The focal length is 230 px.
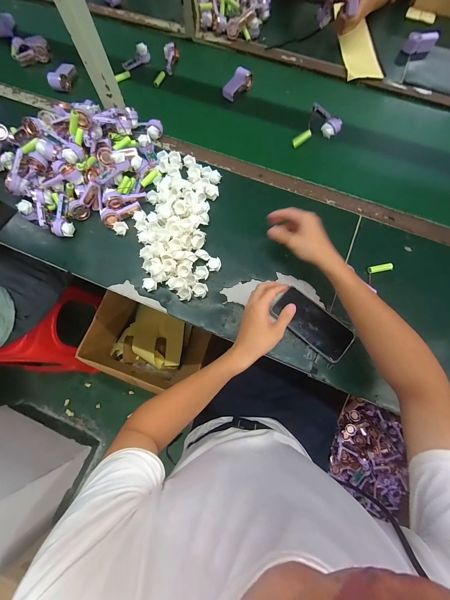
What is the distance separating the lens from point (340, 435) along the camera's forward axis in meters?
0.926

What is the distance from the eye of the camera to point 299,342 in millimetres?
491

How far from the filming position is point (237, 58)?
0.720m

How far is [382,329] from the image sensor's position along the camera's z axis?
38.3cm

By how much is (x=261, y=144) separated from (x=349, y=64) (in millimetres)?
350

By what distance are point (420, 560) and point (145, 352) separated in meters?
0.977

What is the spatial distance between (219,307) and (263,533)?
357 millimetres

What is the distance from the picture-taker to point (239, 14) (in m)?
0.725

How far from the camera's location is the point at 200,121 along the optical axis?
2.254 ft

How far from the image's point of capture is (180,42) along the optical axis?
2.443ft

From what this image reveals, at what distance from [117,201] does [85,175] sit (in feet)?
0.334

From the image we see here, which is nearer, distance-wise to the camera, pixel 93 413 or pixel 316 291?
pixel 316 291

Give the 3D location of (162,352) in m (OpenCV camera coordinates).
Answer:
(-0.286, 0.242, 1.079)

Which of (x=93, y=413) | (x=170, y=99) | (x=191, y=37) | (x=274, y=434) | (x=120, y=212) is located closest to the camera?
(x=274, y=434)

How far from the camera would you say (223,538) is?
8.05 inches

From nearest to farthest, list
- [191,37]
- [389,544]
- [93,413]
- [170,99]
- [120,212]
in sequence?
[389,544], [120,212], [170,99], [191,37], [93,413]

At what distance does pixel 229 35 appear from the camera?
2.435 feet

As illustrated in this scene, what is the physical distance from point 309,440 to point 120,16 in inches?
55.82

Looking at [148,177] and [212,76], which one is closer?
[148,177]

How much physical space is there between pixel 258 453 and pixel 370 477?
827 millimetres

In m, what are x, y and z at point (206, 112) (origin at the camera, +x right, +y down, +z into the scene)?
(-0.054, -0.541, 0.677)

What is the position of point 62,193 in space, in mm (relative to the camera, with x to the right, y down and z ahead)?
(-388, -254, 562)

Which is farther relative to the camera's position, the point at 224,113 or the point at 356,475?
the point at 356,475
